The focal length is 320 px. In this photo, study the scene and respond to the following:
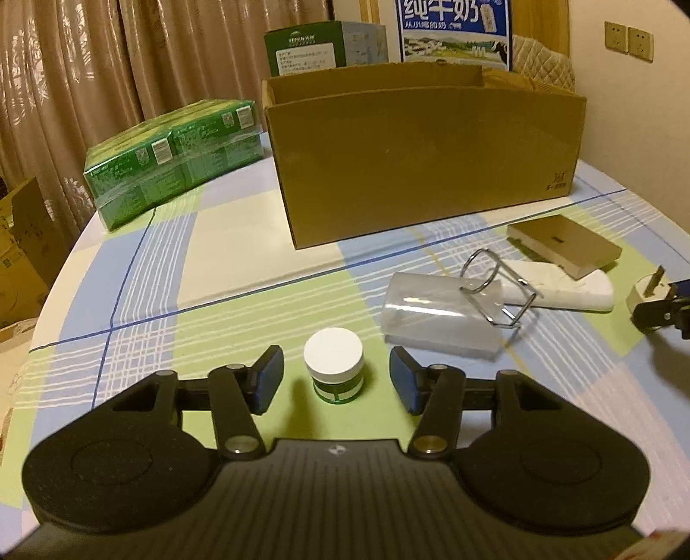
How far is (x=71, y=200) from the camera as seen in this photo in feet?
3.746

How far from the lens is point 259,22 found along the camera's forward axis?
98.5cm

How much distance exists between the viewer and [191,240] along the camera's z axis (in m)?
0.317

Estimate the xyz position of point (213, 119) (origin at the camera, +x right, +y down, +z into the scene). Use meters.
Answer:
(-0.171, -0.214, 0.385)

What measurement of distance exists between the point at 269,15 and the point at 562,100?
1246 mm

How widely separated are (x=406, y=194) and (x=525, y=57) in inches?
26.81

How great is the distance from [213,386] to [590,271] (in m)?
0.260

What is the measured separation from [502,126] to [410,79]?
0.208 m

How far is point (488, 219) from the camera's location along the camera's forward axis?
29.0 cm

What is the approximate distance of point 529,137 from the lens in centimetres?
24.8

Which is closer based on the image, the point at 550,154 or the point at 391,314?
the point at 391,314

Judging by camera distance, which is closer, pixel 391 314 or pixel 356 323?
pixel 391 314

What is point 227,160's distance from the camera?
430mm

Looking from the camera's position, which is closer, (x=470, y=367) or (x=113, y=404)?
(x=113, y=404)

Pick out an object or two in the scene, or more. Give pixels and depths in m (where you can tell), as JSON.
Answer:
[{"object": "clear plastic cup", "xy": [436, 315]}, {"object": "wire holder", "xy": [495, 289]}, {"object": "small green jar", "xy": [334, 365], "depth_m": 0.154}]

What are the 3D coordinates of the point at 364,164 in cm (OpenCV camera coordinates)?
(2.2, -8.5, 24.0)

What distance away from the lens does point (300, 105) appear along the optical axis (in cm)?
19.9

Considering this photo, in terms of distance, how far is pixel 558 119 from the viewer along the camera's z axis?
23.8 centimetres
